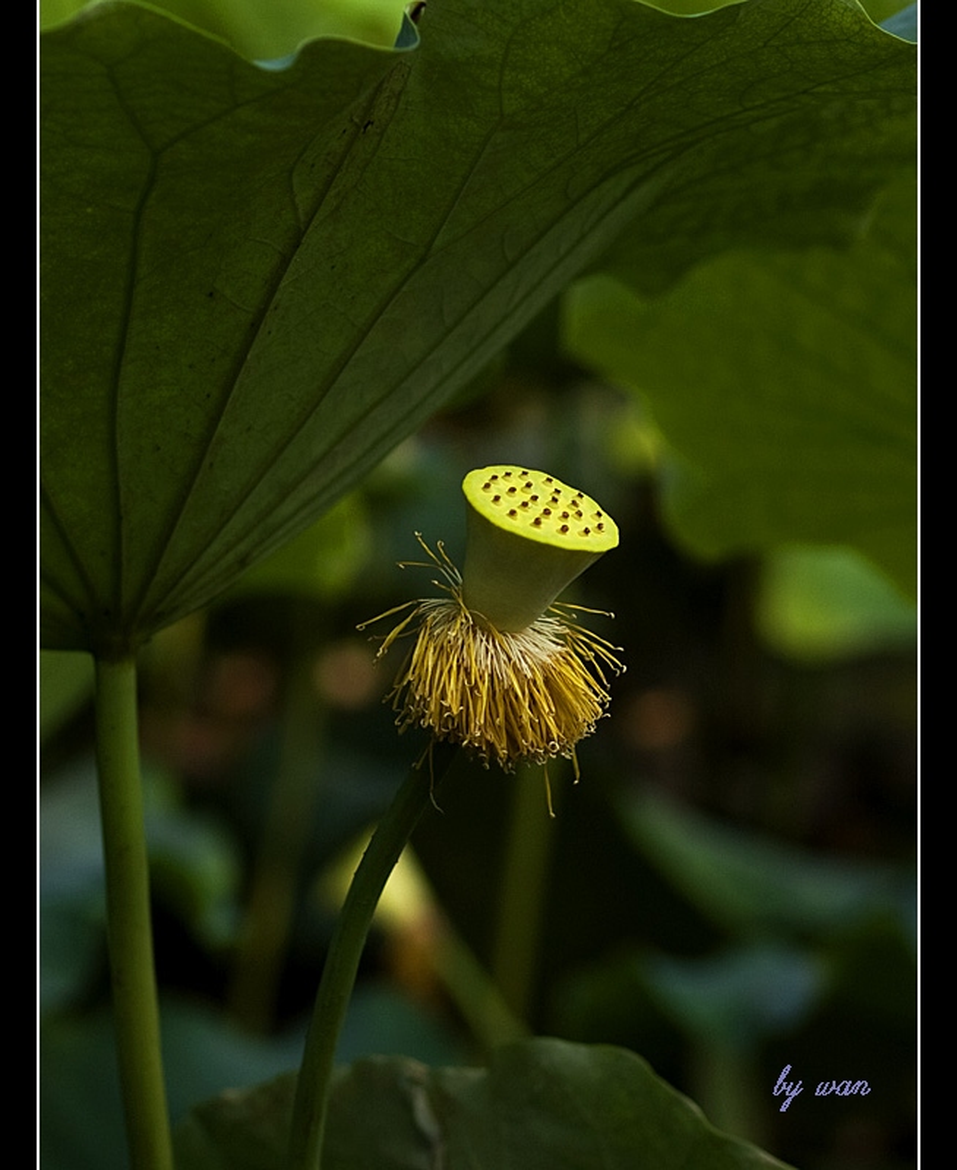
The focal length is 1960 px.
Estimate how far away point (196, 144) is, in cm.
43.8
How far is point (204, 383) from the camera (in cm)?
48.3
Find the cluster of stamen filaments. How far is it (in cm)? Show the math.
Location: (499, 677)
Edge pixels: (382, 645), (605, 710)
Size in pixels = sqrt((605 - 382)**2 + (710 - 645)**2) = 232 px
Physical size ~ 5.6 cm
Distance from the camera = focal length * physical size / size in pixels = 1960 * 5.6 / 232 = 47.3 cm
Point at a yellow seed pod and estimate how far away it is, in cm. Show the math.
Location: (527, 543)
Edge pixels: (488, 620), (559, 480)
Size in pixels = sqrt((559 - 488)**2 + (620 - 480)**2) = 157 px
Physical size ~ 3.7 cm
Distance from the camera = focal length * physical size / size in pixels = 1960 * 3.7 / 157 = 46.2 cm
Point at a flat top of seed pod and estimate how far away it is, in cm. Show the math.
Location: (540, 508)
Edge pixels: (464, 478), (616, 538)
Size in pixels = sqrt((616 - 464)**2 + (538 - 478)**2) = 163 px
Physical size ~ 3.8 cm
Distance from the camera = focal length * physical size / size in pixels = 1960 * 3.8 / 163 = 45.7 cm
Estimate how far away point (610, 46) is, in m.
0.45
